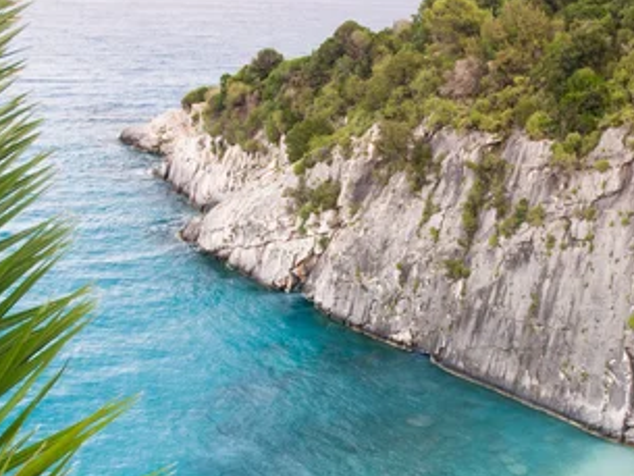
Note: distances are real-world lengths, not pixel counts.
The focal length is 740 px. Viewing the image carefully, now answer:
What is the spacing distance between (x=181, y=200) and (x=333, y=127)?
1415 centimetres

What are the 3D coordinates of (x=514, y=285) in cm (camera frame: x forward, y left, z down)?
(2811, -768, 185)

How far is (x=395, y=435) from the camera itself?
24.9 metres

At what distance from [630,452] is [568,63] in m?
15.8

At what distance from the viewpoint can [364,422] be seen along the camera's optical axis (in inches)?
1010

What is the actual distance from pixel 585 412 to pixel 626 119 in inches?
430

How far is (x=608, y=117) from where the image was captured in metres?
27.6

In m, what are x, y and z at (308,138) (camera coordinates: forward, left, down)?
(38.99, 0.35, -5.09)

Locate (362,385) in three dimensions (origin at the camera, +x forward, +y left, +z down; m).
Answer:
(27.96, -1.77, 5.67)

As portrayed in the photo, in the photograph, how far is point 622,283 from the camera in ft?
83.9

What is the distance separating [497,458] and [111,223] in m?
28.5

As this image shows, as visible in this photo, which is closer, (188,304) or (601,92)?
(601,92)

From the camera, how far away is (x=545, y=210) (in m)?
28.2

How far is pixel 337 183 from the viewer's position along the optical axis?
1408 inches

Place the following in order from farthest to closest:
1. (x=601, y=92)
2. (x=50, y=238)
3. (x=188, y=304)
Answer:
(x=188, y=304) → (x=601, y=92) → (x=50, y=238)

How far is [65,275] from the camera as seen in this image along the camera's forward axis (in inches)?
1446

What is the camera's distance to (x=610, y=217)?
26.5 metres

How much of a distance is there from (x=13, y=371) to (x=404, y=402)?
25648 millimetres

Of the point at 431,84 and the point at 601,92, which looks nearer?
the point at 601,92

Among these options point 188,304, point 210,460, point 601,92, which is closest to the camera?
point 210,460

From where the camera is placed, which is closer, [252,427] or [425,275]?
[252,427]

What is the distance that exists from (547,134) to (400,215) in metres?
7.27

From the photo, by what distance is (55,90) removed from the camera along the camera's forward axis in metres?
79.3
